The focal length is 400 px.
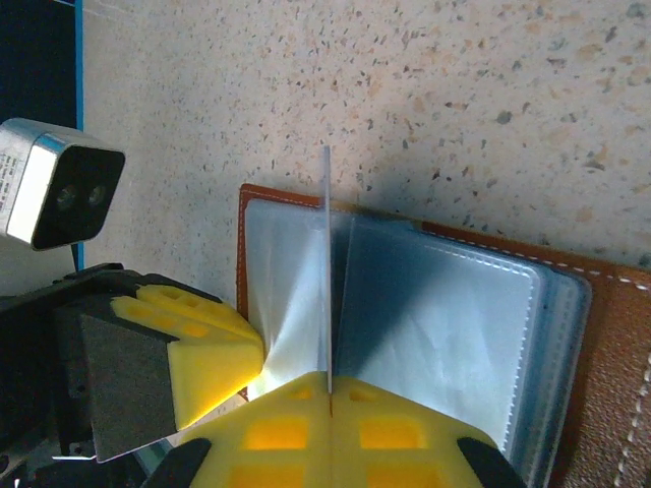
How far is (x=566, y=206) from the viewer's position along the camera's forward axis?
0.088 meters

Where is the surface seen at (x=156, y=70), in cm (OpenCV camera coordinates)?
(-12.8, -13.3, 29.7)

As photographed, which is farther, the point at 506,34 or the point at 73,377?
the point at 73,377

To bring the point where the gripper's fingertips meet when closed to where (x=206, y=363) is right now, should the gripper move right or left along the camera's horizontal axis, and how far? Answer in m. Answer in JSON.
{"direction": "left", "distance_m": 0.046}

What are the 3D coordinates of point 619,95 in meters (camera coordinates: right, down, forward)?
(0.060, -0.031, 0.080)

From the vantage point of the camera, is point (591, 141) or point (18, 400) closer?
point (591, 141)

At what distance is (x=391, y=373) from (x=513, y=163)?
6.7cm

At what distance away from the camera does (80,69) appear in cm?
59.0

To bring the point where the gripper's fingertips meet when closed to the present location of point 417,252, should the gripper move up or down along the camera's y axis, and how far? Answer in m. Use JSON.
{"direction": "up", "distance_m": 0.033}

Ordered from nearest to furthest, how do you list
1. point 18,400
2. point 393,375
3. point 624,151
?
point 624,151, point 393,375, point 18,400

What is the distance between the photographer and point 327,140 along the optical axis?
0.490 feet

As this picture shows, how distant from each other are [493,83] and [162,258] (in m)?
0.255

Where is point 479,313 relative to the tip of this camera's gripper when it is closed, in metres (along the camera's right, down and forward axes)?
(0.035, -0.019, 0.001)

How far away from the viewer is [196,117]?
24.0cm

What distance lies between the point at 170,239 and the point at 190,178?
54mm

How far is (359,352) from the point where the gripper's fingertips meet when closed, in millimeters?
36

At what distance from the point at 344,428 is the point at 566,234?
0.064 metres

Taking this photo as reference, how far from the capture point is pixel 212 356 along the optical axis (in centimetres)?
15.0

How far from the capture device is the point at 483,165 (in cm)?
10.3

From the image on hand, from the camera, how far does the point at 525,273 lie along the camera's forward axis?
3.37 inches

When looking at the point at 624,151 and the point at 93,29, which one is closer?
the point at 624,151

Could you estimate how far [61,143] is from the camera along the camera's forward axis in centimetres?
13.2

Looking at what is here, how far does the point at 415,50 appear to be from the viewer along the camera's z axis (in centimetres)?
11.8

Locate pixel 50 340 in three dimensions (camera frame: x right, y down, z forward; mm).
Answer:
(-104, 35, 148)

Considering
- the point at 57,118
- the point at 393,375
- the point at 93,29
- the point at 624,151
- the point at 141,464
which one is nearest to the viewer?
the point at 624,151

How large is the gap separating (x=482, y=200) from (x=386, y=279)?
35mm

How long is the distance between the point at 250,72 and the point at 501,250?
149mm
